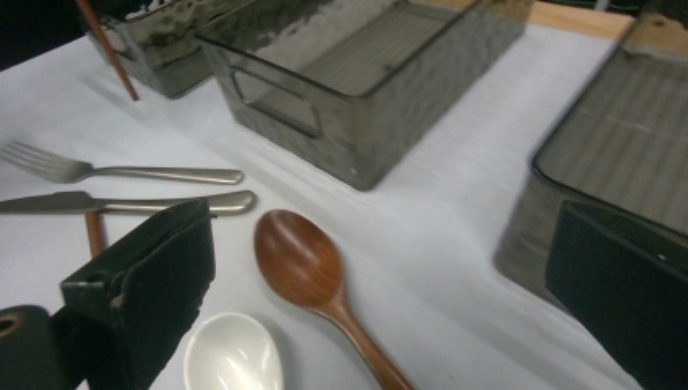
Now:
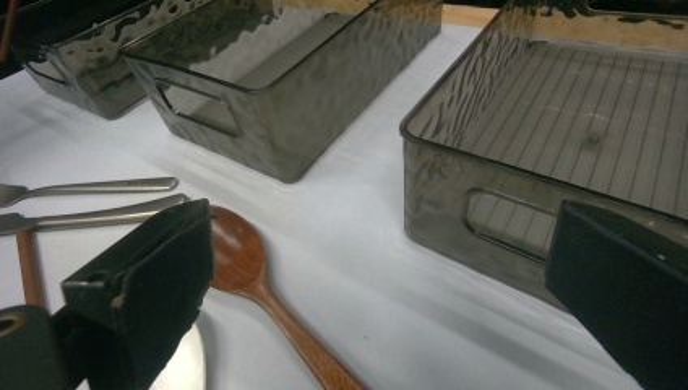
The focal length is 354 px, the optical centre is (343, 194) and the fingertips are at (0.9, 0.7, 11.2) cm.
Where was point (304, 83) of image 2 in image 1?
[397, 91]
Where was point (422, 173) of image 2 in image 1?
[542, 213]
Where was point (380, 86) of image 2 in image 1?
[460, 91]
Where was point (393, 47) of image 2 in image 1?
[480, 50]
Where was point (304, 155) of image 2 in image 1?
[382, 163]
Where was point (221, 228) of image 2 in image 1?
[296, 237]
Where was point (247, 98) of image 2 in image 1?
[339, 103]
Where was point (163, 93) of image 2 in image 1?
[236, 82]
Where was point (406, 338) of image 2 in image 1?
[496, 385]
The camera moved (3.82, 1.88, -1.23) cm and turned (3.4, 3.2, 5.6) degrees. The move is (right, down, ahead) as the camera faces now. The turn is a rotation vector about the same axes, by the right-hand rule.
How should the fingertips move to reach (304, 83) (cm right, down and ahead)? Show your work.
Same point in image 1: (397, 91)
Lens distortion: small
Without the rotation = (397, 91) rotated by (-3.4, -3.2, -5.6) degrees = (367, 110)
Shift in x = 367 - 304 = 63 px
Pixels from centre = 367 - 343 = 24 px
Depth = (focal length · move right - pixels from centre · move ahead) / shift = (354 · 3.82 - 24 · (-1.23)) / 63 = (1352.28 - (-29.52)) / 63 = 1381.8 / 63 = 21.9 cm
Right of the camera = (x - centre x) · depth / focal length = (304 - 343) · 21.9 / 354 = -2.4 cm
Down from the camera = (y - centre y) · depth / focal length = (83 - 194) · 21.9 / 354 = -6.9 cm
Offset = (right, down, depth) - fingertips = (-2.4, -6.9, 21.9) - (0.9, 0.7, 11.2) = (-3.3, -7.6, 10.7) cm
Would the fingertips close on that exact spot? no
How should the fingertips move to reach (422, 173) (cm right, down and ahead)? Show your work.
Same point in image 1: (542, 213)
Lens distortion: small
Without the rotation = (542, 213) rotated by (-3.4, -3.2, -5.6) degrees = (519, 215)
Shift in x = 519 - 422 = 97 px
Pixels from centre = 519 - 343 = 176 px
Depth = (focal length · move right - pixels from centre · move ahead) / shift = (354 · 3.82 - 176 · (-1.23)) / 97 = (1352.28 - (-216.48)) / 97 = 1568.76 / 97 = 16.2 cm
Right of the camera = (x - centre x) · depth / focal length = (422 - 343) · 16.2 / 354 = 3.6 cm
Down from the camera = (y - centre y) · depth / focal length = (173 - 194) · 16.2 / 354 = -1.0 cm
Offset = (right, down, depth) - fingertips = (3.6, -1.0, 16.2) - (0.9, 0.7, 11.2) = (2.7, -1.7, 5.0) cm
Would the fingertips close on that exact spot? no
